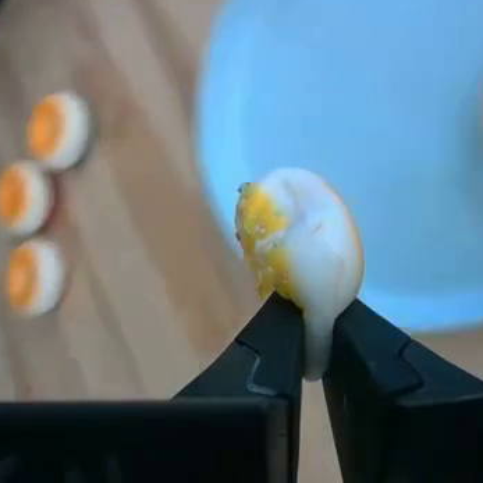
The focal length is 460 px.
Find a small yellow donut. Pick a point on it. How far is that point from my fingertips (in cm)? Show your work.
Where the fingertips would meet: at (320, 309), depth ~ 10.9 cm
Small yellow donut: at (294, 223), depth ~ 9.5 cm
Forward = object depth - fingertip depth = 9.5 - 10.9 = -1.4 cm
Right of the fingertips ~ -0.7 cm
Down from the fingertips ~ -2.0 cm
Straight-line distance = sqrt(forward**2 + right**2 + down**2) = sqrt((-1.4)**2 + (-0.7)**2 + (-2.0)**2) = 2.5 cm
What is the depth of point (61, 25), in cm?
31.3
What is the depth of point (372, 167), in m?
0.187
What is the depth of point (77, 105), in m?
0.282
